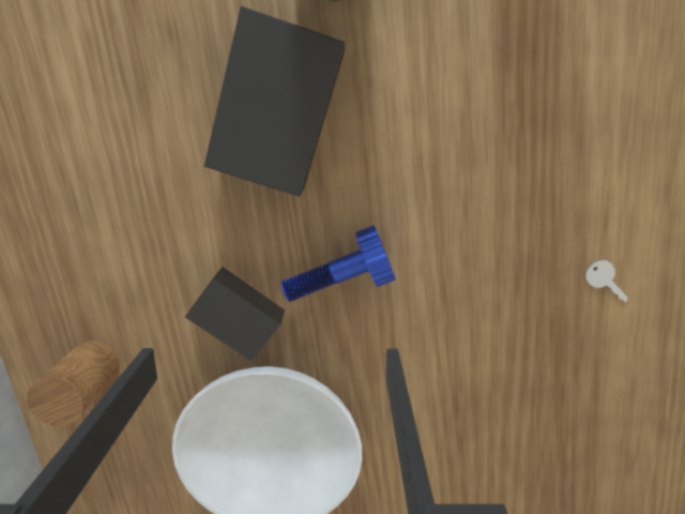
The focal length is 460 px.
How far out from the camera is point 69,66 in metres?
0.35

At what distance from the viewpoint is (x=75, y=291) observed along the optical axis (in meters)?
0.41

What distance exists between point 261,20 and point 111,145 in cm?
16.2

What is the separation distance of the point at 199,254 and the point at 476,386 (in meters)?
0.28

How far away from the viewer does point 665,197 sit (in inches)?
15.07

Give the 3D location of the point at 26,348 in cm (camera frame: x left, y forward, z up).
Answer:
(29.1, 42.4, -8.4)

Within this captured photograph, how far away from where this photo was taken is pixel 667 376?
432 millimetres

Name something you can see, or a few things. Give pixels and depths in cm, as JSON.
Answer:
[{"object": "cylinder", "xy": [73, 383], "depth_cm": 36.6}, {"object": "key", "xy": [603, 276], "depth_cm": 39.9}, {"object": "bowl", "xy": [267, 444], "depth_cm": 44.9}, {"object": "box", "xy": [273, 102], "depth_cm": 31.9}, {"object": "bolt", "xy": [345, 268], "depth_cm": 36.6}, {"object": "block", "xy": [236, 314], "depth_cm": 38.1}]

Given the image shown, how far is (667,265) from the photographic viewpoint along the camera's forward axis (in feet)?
1.31

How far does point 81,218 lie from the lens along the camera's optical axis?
38.8cm

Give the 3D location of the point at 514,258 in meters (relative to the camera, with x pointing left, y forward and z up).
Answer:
(-0.149, 0.398, -0.001)

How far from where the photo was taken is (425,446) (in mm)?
455

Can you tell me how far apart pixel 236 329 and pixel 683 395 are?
423mm

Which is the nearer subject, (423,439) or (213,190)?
(213,190)

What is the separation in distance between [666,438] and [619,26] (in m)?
0.38

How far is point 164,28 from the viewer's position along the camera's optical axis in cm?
34.6

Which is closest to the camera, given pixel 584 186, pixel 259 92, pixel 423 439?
pixel 259 92

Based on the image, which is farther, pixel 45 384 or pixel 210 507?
pixel 210 507
